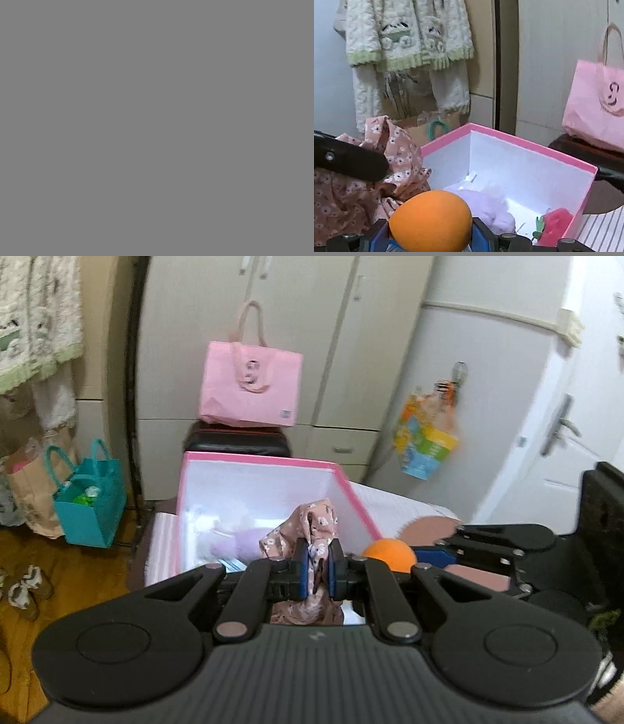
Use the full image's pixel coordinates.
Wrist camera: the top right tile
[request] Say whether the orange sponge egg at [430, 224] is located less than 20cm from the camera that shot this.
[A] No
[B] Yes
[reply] [B]
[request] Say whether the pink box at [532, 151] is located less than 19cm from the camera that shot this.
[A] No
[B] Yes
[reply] [A]
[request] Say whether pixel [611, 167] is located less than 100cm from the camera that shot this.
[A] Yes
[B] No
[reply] [A]
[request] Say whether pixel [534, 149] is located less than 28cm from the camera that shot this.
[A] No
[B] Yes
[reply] [A]
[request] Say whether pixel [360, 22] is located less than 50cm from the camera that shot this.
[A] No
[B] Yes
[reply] [A]
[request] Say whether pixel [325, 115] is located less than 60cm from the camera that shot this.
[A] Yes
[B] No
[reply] [B]
